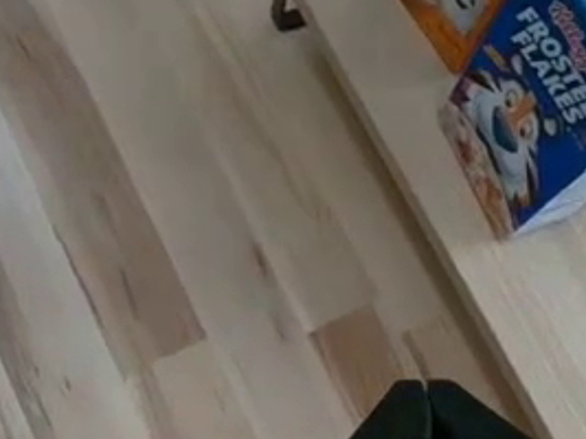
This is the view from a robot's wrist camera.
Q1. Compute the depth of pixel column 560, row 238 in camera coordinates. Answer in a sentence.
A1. I'd estimate 0.344 m.

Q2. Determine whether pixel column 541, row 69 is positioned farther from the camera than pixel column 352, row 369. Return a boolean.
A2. false

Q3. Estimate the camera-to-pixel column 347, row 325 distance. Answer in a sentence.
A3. Pixel column 347, row 325 sits about 0.362 m away.

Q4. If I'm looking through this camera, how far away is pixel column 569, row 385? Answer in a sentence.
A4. It's about 0.316 m away.

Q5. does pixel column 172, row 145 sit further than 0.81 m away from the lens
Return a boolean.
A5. false

